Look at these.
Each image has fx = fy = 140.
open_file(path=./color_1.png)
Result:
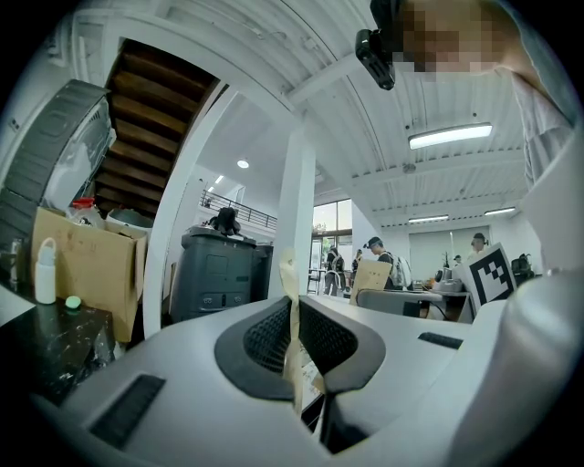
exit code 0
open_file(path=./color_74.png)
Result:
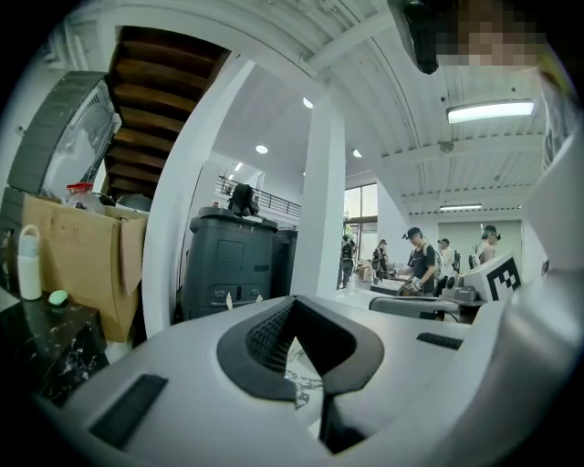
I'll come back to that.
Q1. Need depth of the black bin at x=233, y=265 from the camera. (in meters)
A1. Approximately 0.76 meters.

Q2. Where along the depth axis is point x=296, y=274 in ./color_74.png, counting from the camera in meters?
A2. 0.93 meters, roughly.

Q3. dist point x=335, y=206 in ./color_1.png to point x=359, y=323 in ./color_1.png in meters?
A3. About 7.23 meters apart.

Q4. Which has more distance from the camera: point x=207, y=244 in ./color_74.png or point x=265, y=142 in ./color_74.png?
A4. Point x=265, y=142 in ./color_74.png is more distant.

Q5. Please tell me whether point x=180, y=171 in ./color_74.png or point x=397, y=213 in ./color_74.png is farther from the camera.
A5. Point x=397, y=213 in ./color_74.png, I'd say.

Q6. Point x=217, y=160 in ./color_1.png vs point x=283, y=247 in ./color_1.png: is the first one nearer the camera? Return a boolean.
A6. false

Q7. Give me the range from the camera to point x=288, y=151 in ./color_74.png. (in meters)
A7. 6.09 meters from the camera.

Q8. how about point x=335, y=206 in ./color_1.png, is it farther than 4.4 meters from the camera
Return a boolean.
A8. true

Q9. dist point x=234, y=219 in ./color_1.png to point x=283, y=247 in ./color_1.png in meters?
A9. Looks like 0.47 meters.

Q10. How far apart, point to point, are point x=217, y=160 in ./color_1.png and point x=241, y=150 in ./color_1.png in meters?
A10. Somewhere around 1.40 meters.

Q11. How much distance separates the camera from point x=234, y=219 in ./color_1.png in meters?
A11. About 1.09 meters from the camera.

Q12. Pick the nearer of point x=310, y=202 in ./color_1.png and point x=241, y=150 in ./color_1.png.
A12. The closer one is point x=310, y=202 in ./color_1.png.

